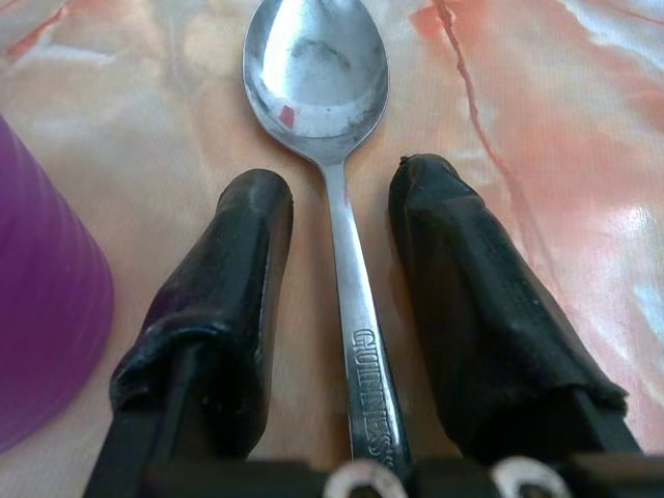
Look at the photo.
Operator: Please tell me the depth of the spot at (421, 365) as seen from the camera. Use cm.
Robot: 8.5 cm
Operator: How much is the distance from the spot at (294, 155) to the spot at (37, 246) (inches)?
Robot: 2.7 in
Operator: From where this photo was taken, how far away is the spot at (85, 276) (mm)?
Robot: 78 mm
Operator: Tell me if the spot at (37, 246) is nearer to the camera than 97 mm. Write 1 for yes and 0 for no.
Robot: 1
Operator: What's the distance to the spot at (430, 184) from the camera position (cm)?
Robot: 9.4 cm
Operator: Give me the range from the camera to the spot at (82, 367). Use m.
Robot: 0.080 m
